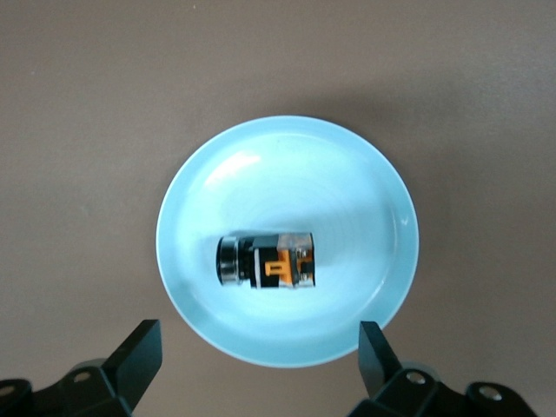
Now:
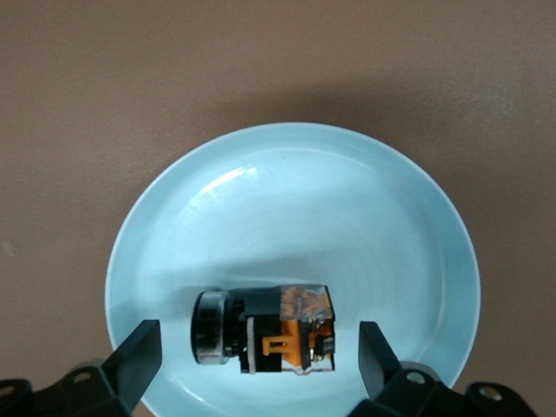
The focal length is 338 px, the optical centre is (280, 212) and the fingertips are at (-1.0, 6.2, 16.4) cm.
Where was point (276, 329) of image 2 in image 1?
[275, 257]
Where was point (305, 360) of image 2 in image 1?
[294, 279]
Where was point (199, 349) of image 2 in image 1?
[222, 274]
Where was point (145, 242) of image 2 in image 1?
[182, 203]
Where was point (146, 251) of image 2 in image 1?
[183, 210]
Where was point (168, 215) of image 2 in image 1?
[197, 184]
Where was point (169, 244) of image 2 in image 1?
[199, 205]
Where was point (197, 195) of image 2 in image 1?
[217, 169]
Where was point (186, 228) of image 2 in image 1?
[210, 192]
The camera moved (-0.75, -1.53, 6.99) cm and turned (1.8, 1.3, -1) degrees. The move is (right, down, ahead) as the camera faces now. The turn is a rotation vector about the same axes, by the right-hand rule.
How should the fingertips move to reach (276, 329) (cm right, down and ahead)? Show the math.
In image 1: (275, 257)
Lens distortion: small
With the camera's turn undone = (275, 257) rotated by (-1.8, -1.3, 1) degrees = (266, 268)
Shift in y = 268 - 329 = -61 px
Pixels from centre = 268 - 212 = 56 px
Depth = (focal length * move down - pixels from centre * move ahead) / shift = (338 * (-1.53) - 56 * 6.99) / (-61) = (-517.14 - 391.44) / (-61) = -908.58 / (-61) = 14.9 cm
Right of the camera = (x - centre x) * depth / focal length = (276 - 280) * 14.9 / 338 = -0.2 cm
Down from the camera = (y - centre y) * depth / focal length = (329 - 212) * 14.9 / 338 = 5.2 cm
Offset = (right, down, depth) - fingertips = (-0.2, 5.2, 14.9) - (-1.0, 6.2, 16.4) = (0.8, -1.0, -1.5) cm
Between the fingers? maybe
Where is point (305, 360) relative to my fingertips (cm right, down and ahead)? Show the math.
In image 1: (294, 279)
Lens distortion: small
With the camera's turn undone = (294, 279) rotated by (-1.8, -1.3, 1) degrees = (285, 290)
Shift in y = 290 - 360 = -70 px
Pixels from centre = 290 - 212 = 78 px
Depth = (focal length * move down - pixels from centre * move ahead) / shift = (338 * (-1.53) - 78 * 6.99) / (-70) = (-517.14 - 545.22) / (-70) = -1062.36 / (-70) = 15.2 cm
Right of the camera = (x - centre x) * depth / focal length = (305 - 280) * 15.2 / 338 = 1.1 cm
Down from the camera = (y - centre y) * depth / focal length = (360 - 212) * 15.2 / 338 = 6.7 cm
Offset = (right, down, depth) - fingertips = (1.1, 6.7, 15.2) - (-1.0, 6.2, 16.4) = (2.1, 0.5, -1.2) cm
Between the fingers? maybe
